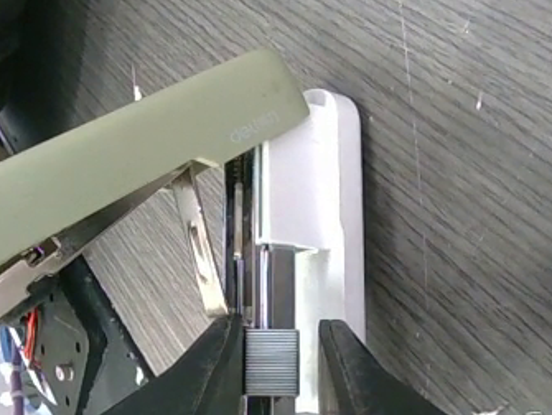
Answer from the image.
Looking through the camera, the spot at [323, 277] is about 156 mm away.
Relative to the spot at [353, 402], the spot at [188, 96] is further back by 50 mm.
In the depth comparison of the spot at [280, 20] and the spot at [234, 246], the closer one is the spot at [234, 246].
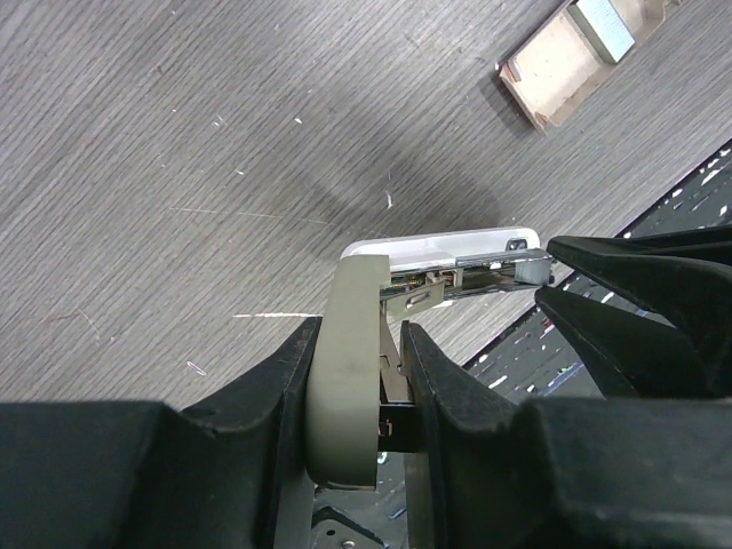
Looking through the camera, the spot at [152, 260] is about 208 mm away.
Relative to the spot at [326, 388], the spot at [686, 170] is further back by 161 mm.
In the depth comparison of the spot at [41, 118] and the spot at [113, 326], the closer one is the spot at [41, 118].
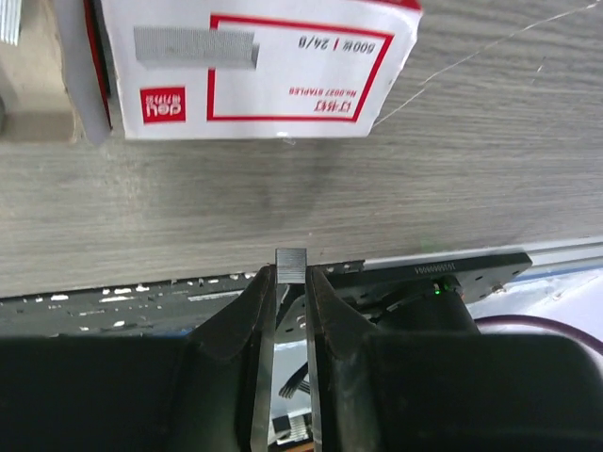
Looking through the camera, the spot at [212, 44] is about 78 mm away.
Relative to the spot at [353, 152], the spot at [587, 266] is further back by 231 mm.
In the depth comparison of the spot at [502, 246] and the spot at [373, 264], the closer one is the spot at [373, 264].
